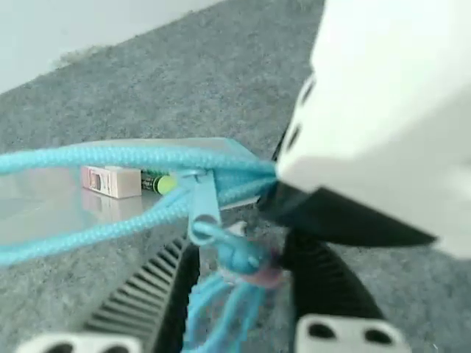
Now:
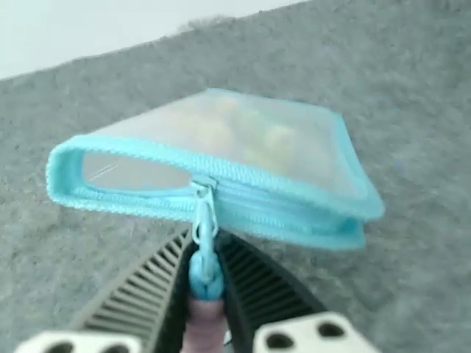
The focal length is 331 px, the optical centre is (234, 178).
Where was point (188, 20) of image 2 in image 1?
[60, 55]
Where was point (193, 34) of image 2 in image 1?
[69, 68]
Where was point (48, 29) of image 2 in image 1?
out of view
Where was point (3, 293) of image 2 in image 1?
out of view
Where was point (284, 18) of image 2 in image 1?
[159, 39]
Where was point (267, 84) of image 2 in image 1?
[150, 105]
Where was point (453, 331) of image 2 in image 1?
hidden
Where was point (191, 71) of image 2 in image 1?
[72, 106]
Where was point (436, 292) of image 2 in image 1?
hidden
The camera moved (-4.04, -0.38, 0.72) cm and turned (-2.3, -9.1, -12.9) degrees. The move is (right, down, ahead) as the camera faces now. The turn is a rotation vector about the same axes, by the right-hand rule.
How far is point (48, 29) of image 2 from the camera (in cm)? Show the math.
Same point in image 1: out of view, so can't triangulate
Depth ≈ 33.8 cm
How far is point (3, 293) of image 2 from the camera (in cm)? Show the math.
Same point in image 1: out of view, so can't triangulate
Depth ≈ 22.8 cm
